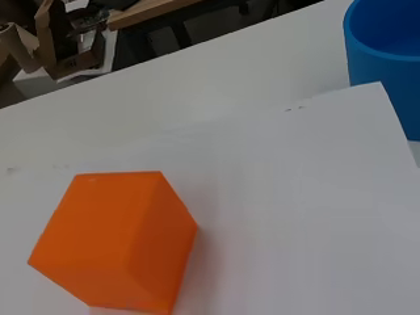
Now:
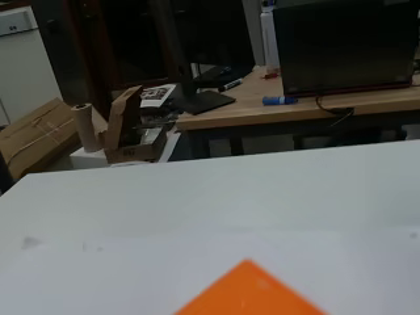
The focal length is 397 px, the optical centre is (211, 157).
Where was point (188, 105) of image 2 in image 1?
[113, 1]
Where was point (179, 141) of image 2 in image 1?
[118, 38]
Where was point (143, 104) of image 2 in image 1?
[68, 8]
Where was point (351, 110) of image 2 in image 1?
out of view
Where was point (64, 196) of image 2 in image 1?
[16, 133]
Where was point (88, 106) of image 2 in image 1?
[11, 26]
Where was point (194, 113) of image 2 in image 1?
[122, 8]
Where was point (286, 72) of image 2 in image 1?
out of view
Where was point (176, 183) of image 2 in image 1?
[117, 96]
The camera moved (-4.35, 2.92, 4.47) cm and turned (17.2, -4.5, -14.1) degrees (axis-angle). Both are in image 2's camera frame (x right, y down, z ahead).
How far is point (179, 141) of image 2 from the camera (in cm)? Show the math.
In image 1: (118, 38)
Lens distortion: small
Without the rotation = (118, 38) rotated by (-17.2, 4.5, 14.1) degrees = (170, 146)
Disparity in x = 170 - 179 = -9 px, too small to triangulate
Estimated depth ≈ 176.3 cm
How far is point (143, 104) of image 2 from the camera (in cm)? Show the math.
In image 1: (68, 8)
Lens distortion: small
Without the rotation = (68, 8) rotated by (-17.2, 4.5, 14.1) degrees = (134, 111)
Disparity in x = 134 - 143 = -9 px, too small to triangulate
Estimated depth ≈ 183.0 cm
